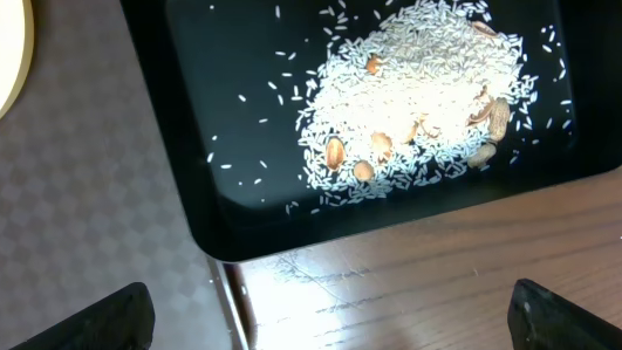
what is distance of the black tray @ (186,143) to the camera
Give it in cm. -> Roughly 24 centimetres.
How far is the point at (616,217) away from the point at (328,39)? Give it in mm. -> Roughly 239 millimetres.
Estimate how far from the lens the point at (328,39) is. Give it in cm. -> Roughly 25 centimetres.
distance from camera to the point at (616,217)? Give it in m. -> Roughly 0.26 metres.
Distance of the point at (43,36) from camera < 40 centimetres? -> Yes.
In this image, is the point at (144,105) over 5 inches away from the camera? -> Yes.
